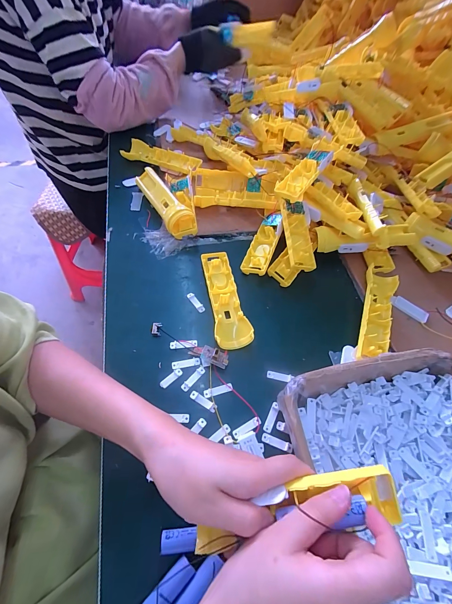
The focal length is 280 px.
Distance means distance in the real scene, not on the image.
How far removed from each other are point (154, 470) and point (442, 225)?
22.77 inches

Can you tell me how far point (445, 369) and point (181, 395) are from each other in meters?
0.315

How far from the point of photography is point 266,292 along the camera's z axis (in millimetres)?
440

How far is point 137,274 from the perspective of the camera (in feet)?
1.472

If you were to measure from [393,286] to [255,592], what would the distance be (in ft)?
1.376

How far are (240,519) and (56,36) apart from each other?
2.394 ft

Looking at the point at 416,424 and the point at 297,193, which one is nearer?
the point at 416,424

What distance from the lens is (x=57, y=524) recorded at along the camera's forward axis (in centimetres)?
29.5

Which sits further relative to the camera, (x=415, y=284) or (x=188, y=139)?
(x=188, y=139)

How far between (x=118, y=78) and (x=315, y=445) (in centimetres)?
72.7

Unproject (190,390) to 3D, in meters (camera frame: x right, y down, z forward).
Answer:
(-0.044, 0.112, 0.350)

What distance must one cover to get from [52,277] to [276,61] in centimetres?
131.1

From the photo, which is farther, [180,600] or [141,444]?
[180,600]

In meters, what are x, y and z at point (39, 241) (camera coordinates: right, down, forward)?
(-0.929, -0.302, 1.373)

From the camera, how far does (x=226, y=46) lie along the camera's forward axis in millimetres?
631

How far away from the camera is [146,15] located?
724mm

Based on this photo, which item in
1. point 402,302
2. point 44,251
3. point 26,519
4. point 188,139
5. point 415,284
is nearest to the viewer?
point 26,519

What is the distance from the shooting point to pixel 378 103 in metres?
0.573

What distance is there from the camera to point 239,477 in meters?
0.202

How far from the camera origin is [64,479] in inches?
12.99

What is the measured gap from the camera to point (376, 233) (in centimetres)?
41.2

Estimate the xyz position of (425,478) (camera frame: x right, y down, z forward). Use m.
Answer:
(0.208, 0.184, 0.288)

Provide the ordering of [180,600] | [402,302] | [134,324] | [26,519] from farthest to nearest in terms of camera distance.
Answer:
1. [402,302]
2. [134,324]
3. [26,519]
4. [180,600]
